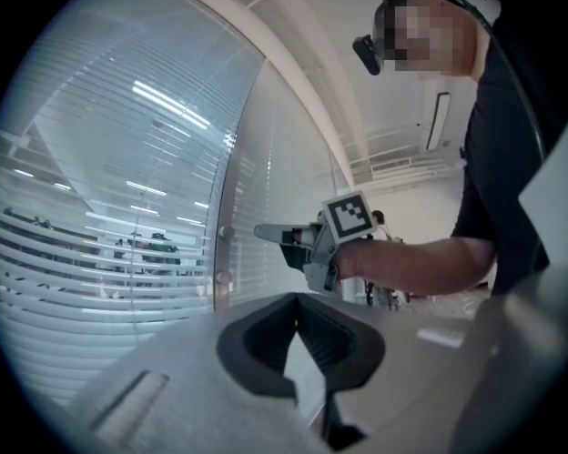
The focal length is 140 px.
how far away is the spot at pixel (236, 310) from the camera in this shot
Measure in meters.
approximately 0.074 m
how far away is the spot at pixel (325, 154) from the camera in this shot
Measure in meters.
approximately 1.149 m
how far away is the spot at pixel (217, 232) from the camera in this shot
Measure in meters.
approximately 0.285 m
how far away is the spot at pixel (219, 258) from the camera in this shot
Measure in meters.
approximately 0.275 m
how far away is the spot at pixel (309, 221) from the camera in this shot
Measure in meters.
approximately 0.668 m
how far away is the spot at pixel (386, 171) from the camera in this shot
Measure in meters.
approximately 2.654 m
